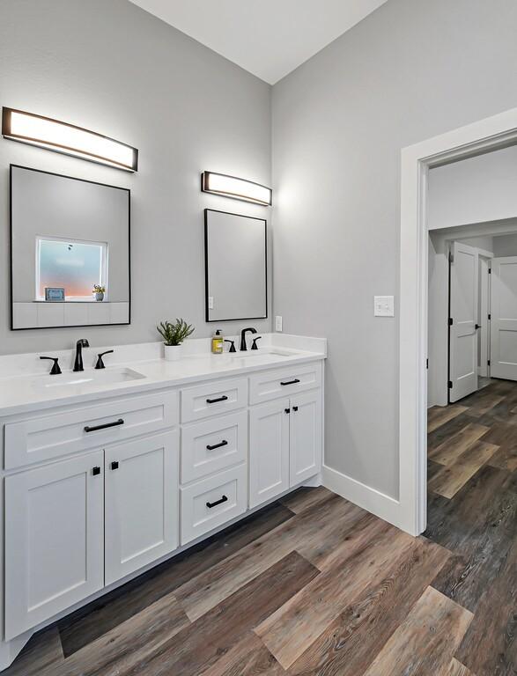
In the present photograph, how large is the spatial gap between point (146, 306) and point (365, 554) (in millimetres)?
1800

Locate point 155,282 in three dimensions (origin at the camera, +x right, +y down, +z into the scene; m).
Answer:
(-0.63, -0.34, 2.13)

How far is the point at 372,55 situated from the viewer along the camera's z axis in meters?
2.03

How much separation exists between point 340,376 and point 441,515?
39.6 inches

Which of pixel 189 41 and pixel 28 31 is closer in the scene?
pixel 28 31

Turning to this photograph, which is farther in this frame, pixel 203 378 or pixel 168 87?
pixel 168 87

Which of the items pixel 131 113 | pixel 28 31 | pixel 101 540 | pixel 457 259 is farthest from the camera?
pixel 457 259

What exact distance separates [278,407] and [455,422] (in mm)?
2540

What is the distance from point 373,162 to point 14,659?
2.78m

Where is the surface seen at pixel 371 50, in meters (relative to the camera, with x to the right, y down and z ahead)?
(0.66, -1.68, 2.04)

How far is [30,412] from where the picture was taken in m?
1.24

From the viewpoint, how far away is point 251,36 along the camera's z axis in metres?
2.22

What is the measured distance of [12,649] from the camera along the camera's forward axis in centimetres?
124

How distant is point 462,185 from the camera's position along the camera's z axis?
139 inches

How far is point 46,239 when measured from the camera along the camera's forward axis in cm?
173

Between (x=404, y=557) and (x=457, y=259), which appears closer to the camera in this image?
(x=404, y=557)

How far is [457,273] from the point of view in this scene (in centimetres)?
432

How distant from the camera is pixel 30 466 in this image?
1.25 meters

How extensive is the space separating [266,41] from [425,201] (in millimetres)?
1511

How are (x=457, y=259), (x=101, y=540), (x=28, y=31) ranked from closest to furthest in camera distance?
(x=101, y=540)
(x=28, y=31)
(x=457, y=259)

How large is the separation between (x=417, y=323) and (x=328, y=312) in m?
0.62

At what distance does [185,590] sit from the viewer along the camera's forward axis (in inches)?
61.4

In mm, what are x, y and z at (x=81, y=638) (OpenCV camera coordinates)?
(-672, 1142, 1328)
